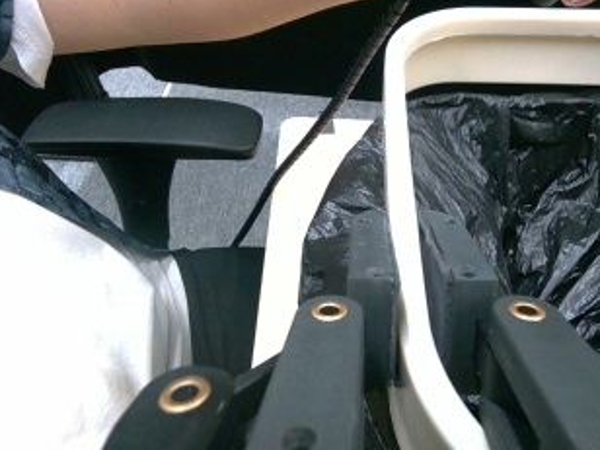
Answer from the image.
what length is the chair armrest
Give it in mm. Tell me briefly.
Maybe 267 millimeters.

Looking at this photo, what's the depth of the chair armrest? Give it in mm. Tell me briefly.
About 489 millimeters.

